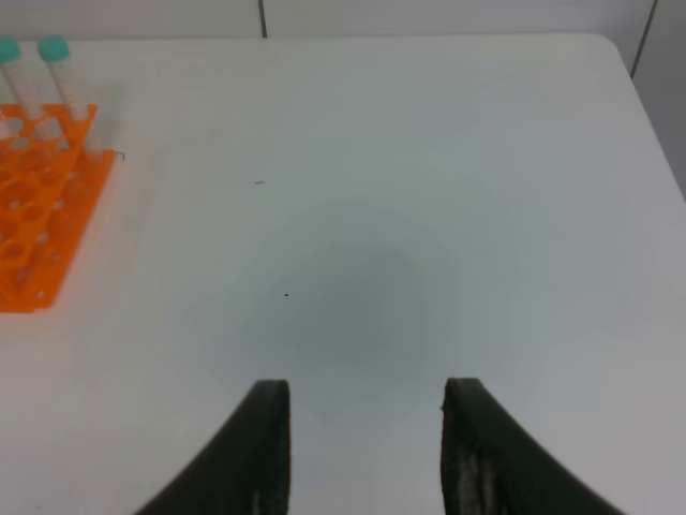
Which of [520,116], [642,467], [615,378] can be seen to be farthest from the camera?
[520,116]

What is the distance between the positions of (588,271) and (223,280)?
269 mm

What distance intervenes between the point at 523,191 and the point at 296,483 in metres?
0.300

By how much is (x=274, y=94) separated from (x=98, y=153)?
179 mm

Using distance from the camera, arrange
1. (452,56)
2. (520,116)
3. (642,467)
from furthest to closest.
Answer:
(452,56) > (520,116) > (642,467)

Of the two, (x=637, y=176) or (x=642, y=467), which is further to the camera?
(x=637, y=176)

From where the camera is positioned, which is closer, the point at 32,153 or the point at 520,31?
the point at 32,153

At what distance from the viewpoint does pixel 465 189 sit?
1.761 feet

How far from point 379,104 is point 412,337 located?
10.50 inches

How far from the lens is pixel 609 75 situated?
637mm

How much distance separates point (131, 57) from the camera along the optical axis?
2.229ft

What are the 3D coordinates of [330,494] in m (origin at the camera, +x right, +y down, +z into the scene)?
(-0.006, 0.133, 0.373)

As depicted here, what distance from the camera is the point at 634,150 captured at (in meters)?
0.563

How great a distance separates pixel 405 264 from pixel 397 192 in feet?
0.259

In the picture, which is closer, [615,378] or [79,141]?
[615,378]

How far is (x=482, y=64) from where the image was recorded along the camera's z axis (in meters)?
0.655

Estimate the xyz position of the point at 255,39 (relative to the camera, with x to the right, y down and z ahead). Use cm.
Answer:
(-9.2, -23.9, 69.8)

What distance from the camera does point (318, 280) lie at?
0.476 meters

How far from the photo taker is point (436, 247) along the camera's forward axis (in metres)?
0.496

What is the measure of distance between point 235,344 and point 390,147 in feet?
0.781

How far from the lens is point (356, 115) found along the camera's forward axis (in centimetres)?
60.7

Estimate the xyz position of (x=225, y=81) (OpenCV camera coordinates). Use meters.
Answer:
(-0.115, -0.181, 0.648)

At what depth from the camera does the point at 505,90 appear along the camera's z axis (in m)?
0.625
